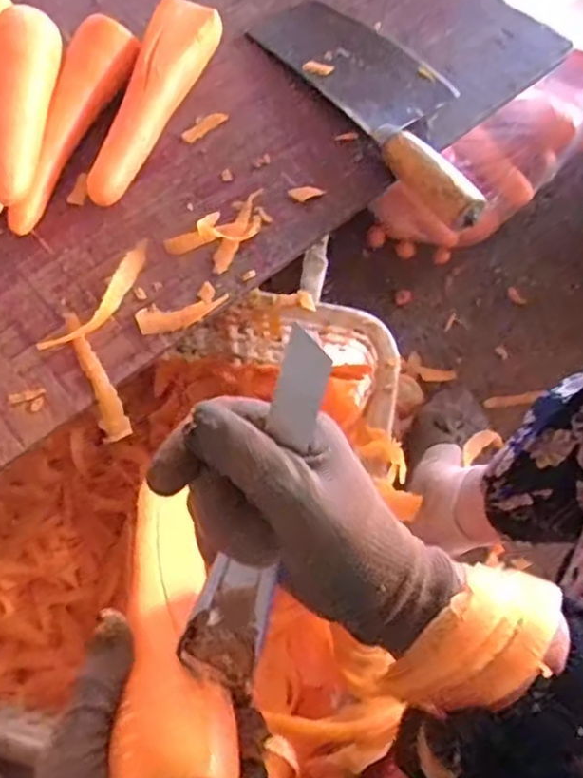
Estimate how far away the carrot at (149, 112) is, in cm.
53.9
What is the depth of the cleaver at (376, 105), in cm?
54.1
